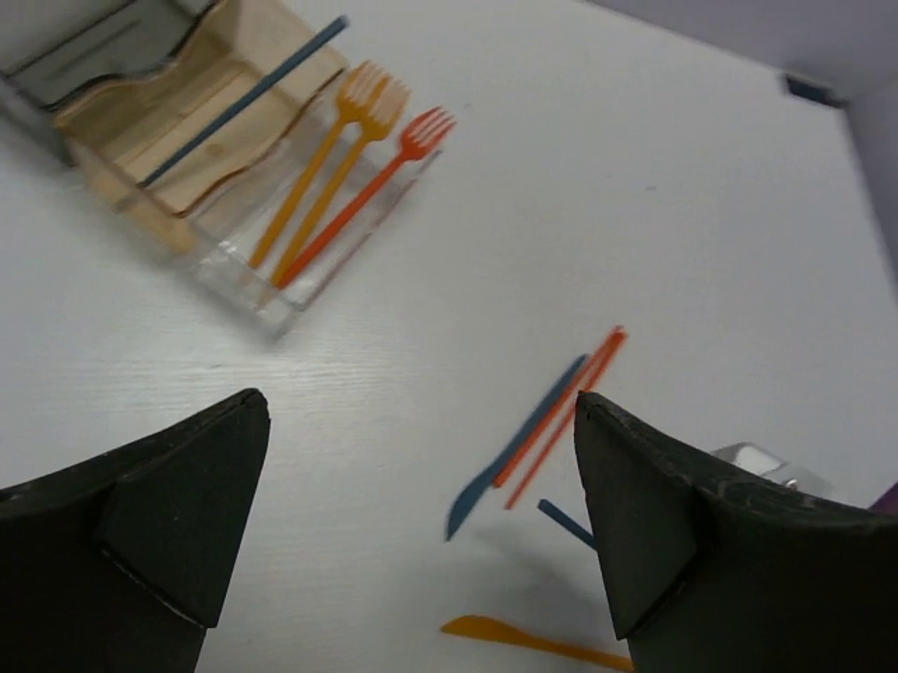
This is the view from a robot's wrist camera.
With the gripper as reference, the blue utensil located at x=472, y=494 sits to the right.
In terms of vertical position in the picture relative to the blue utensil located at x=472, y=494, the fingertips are further up.
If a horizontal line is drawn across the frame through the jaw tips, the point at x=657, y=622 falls below it.
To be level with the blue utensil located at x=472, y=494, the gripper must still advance 8.0 cm.
